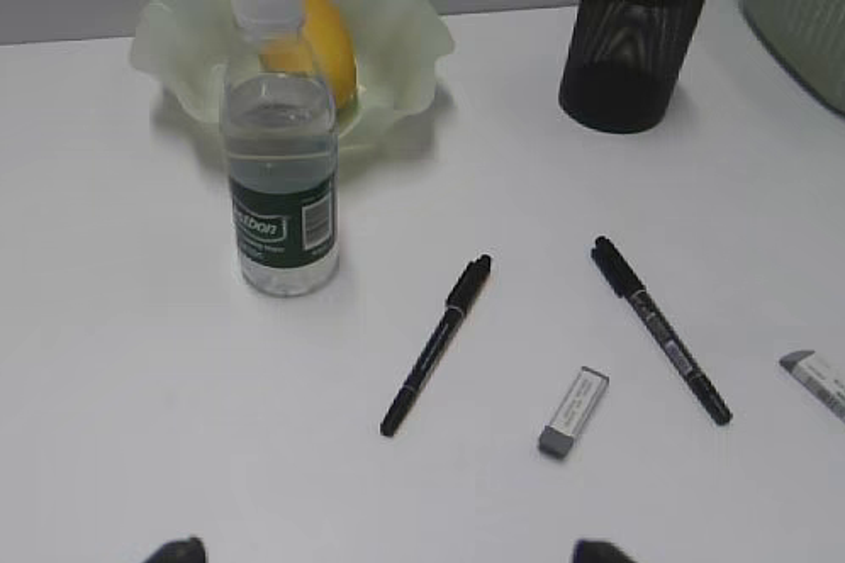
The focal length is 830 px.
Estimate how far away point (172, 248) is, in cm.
50.4
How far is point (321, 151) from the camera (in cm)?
41.5
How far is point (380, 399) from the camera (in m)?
0.439
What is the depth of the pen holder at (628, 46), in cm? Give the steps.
True span ≈ 7.4 cm
Edges: (571, 45), (678, 72)
Apparent span = √((678 − 571)² + (72 − 45)²) = 110 px
Distance from the camera = focal length × true span ÷ apparent span = 830 × 7.4 ÷ 110 = 55.8 cm
